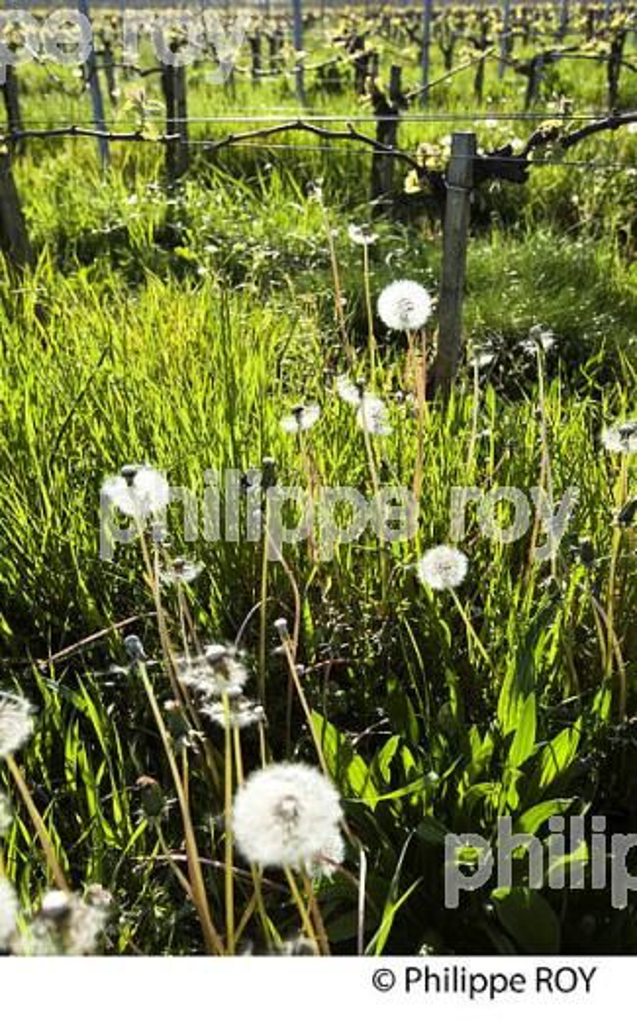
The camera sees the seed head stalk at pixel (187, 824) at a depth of 63.7 cm.
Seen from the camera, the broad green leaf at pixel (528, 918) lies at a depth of 72.0 cm.
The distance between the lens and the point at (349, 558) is 97.2 cm.
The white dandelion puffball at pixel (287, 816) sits 57.8 cm from the camera.
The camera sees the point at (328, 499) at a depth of 99.2 cm.
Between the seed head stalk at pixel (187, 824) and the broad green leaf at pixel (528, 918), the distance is 19.2 cm.
